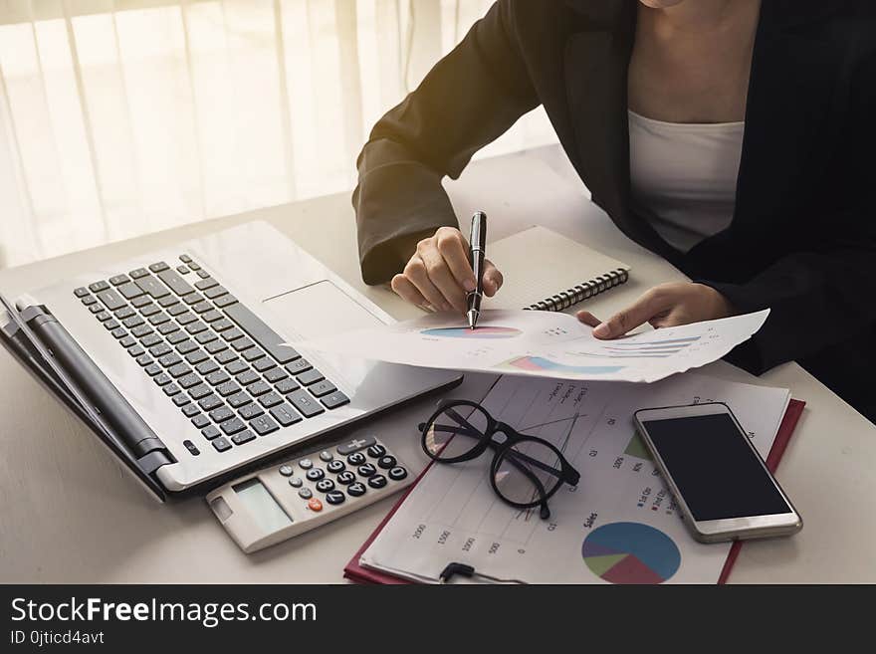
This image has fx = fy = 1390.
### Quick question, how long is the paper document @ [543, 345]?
roughly 11 inches

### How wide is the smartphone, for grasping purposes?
roughly 2 inches

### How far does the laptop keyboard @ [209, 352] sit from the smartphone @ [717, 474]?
roughly 14 inches

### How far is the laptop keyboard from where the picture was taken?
roughly 38 inches

